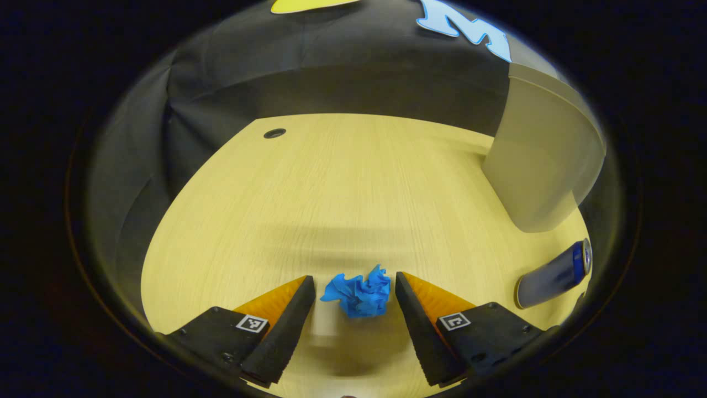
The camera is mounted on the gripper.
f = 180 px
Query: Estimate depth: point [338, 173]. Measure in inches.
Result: Approx. 9.5 in
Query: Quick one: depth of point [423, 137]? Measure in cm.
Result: Approx. 32.4 cm
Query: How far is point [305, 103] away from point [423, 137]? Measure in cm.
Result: Approx. 31.7 cm
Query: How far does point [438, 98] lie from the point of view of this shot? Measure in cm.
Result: Approx. 34.9 cm
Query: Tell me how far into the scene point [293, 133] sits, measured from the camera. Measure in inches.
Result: Approx. 13.0 in
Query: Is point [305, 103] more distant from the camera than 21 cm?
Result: Yes
